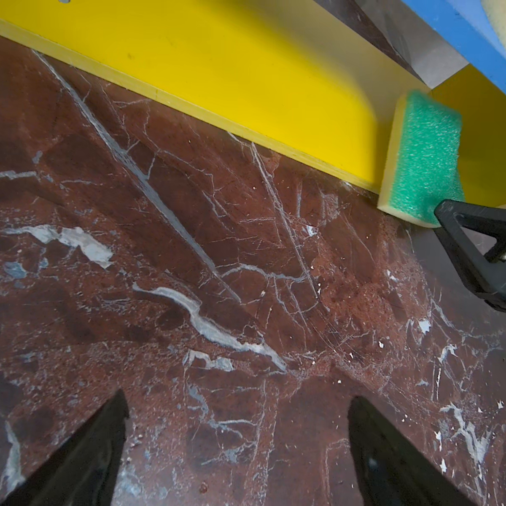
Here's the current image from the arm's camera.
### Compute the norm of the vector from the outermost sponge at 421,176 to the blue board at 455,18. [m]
About 0.165 m.

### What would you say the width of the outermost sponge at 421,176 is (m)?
About 0.078 m.

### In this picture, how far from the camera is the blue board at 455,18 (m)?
About 0.150 m.

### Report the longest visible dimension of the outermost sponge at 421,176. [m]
About 0.128 m.

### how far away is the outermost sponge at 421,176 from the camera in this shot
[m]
About 0.291 m.

